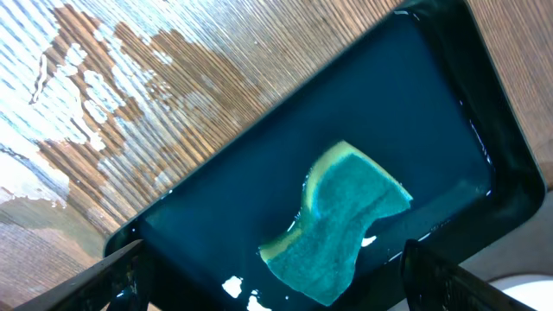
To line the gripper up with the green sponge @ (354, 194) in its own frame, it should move 54 millimetres right and 37 millimetres down.
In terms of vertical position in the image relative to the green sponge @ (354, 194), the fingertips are further down.
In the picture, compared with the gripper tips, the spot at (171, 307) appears lower.
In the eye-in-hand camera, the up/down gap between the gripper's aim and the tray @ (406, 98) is 21 millimetres up.
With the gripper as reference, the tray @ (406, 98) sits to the right.
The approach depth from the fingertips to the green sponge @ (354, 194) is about 91 millimetres.
